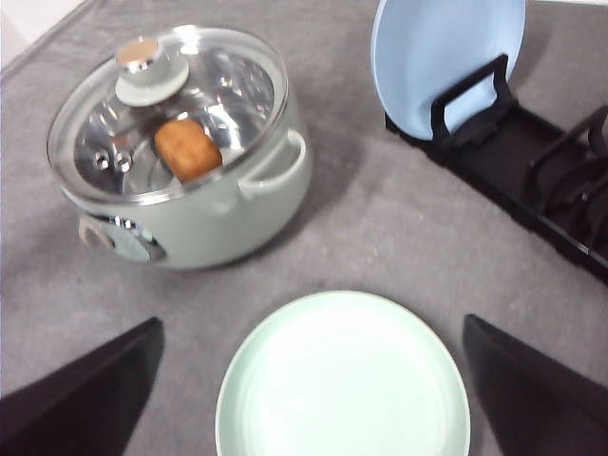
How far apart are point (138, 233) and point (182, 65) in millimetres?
158

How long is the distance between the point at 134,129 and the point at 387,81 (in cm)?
28.0

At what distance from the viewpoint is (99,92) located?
452mm

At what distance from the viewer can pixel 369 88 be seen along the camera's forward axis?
1.904 ft

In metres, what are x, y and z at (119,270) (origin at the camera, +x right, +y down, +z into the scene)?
(-0.218, 0.049, 0.488)

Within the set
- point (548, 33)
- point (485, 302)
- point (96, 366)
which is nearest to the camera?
point (96, 366)

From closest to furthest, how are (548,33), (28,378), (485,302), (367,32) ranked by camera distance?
1. (485,302)
2. (28,378)
3. (548,33)
4. (367,32)

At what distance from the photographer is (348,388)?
368 mm

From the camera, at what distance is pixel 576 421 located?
7.6 centimetres

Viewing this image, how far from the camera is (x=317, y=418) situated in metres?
0.360

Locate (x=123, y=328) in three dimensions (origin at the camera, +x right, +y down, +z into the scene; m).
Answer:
(-0.196, 0.105, 0.446)

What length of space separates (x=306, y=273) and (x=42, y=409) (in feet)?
1.213

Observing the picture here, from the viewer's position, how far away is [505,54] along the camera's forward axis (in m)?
0.456

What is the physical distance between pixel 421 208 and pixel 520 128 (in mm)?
150

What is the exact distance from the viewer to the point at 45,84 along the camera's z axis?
0.733m

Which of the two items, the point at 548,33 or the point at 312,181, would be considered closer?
the point at 312,181

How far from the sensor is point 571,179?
0.416 meters

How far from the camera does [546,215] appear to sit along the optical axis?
40.6 cm

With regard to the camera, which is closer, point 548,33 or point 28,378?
point 28,378

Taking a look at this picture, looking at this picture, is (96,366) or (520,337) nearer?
(96,366)

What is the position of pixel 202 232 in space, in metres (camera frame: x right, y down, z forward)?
(-0.099, 0.005, 0.387)

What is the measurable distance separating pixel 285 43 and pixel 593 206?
0.488 m

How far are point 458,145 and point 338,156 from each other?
0.138m
